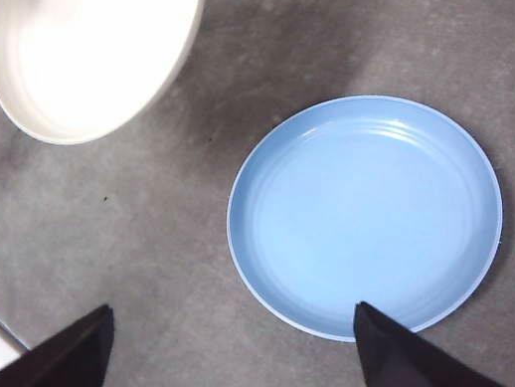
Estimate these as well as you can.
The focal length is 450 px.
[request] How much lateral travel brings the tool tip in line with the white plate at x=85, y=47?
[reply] 4.3 in left
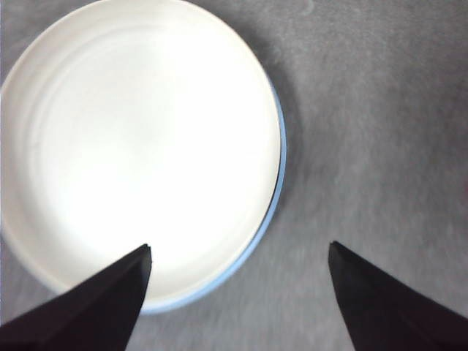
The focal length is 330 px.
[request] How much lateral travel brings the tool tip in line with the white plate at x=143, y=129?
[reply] 2.9 in left
